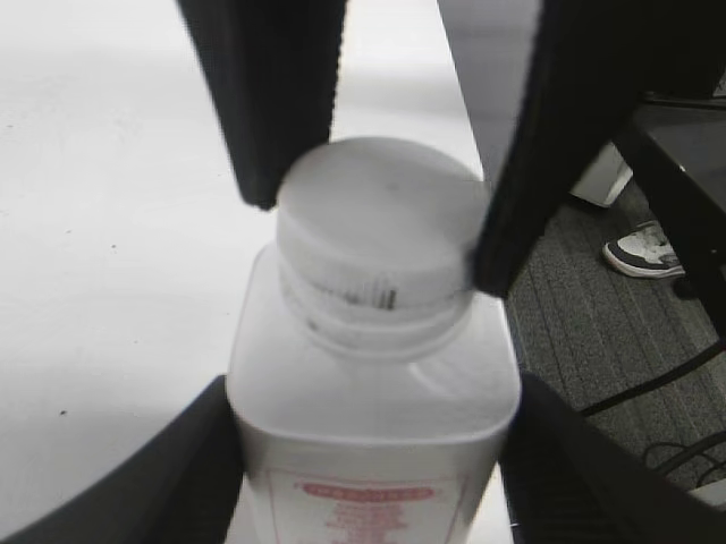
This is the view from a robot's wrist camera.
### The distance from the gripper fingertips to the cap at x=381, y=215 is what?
1.9 in

